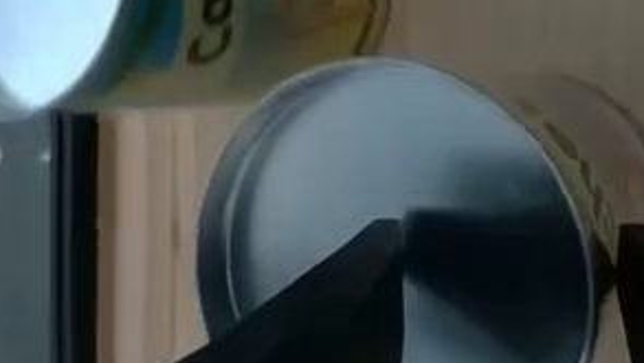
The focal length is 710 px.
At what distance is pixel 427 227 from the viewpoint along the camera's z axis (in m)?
0.105

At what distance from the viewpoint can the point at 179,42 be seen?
142mm

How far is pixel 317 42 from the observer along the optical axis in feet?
0.597

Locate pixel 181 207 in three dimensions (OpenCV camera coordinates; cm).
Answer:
(-8.1, 1.5, 45.4)

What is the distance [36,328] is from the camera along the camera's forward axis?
1.861 meters

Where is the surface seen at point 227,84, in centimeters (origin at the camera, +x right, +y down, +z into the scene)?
(-2.0, -2.2, 16.5)

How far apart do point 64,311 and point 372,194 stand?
1.808 meters

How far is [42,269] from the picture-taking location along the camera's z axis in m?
1.821

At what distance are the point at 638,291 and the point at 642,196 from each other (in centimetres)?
9.1

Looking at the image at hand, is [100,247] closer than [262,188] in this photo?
No

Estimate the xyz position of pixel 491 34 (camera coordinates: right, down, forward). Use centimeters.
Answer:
(4.7, -4.1, 19.0)

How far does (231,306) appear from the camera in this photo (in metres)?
0.123

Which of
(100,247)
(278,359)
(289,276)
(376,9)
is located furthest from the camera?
(100,247)

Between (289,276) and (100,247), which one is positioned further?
(100,247)

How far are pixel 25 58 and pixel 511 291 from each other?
0.102m

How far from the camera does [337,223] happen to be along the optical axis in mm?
113

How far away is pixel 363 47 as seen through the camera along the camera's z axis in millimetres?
201

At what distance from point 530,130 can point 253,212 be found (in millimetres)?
48

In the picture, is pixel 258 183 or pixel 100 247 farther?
pixel 100 247

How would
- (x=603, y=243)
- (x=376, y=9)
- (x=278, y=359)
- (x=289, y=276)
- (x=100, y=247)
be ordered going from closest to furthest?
1. (x=278, y=359)
2. (x=603, y=243)
3. (x=289, y=276)
4. (x=376, y=9)
5. (x=100, y=247)

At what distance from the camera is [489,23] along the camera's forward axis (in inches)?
7.49

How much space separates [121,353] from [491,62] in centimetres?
37.6
